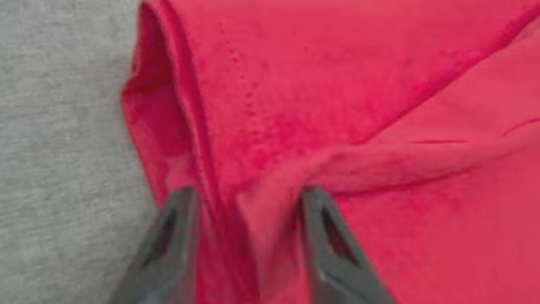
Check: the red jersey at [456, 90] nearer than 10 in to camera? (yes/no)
Yes
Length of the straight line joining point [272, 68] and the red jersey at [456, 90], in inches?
2.5
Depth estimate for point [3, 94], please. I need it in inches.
4.6
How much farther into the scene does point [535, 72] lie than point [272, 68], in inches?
1.6
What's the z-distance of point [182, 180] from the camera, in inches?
4.6
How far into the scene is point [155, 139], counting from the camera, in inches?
4.9
